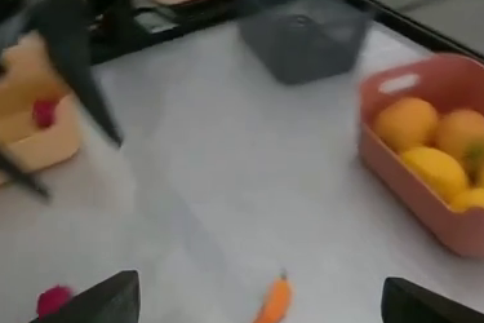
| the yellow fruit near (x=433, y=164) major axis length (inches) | 2.3 |
